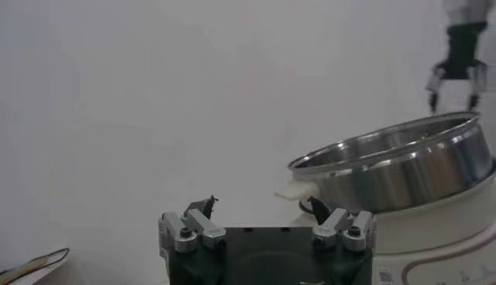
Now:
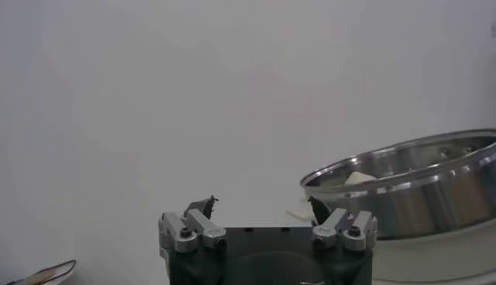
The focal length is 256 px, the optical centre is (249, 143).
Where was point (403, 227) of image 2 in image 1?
[383, 202]
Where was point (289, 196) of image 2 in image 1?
[279, 182]
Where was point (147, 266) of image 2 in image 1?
[141, 253]
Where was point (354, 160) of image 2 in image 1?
[341, 145]
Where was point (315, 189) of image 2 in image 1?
[302, 170]
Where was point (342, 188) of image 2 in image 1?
[327, 167]
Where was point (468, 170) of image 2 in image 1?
[442, 147]
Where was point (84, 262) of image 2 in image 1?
[78, 251]
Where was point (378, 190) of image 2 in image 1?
[360, 168]
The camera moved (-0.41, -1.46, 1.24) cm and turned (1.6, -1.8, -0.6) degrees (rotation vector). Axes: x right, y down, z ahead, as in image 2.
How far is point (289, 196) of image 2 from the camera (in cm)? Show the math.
Match in image 1: (279, 182)
Lens distortion: small
Corrected for the turn = (279, 182) rotated by (-1.6, 1.8, 0.6) degrees = (287, 190)
Parallax in y = 190 − 196 = -6 px, too small to triangulate
Estimated depth ≈ 68.2 cm
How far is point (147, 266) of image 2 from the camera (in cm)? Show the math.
Match in image 1: (141, 253)
Lens distortion: small
Corrected for the turn = (141, 253) rotated by (-1.6, 1.8, 0.6) degrees = (148, 259)
Parallax in y = 259 − 266 = -7 px, too small to triangulate
Estimated depth ≈ 66.1 cm
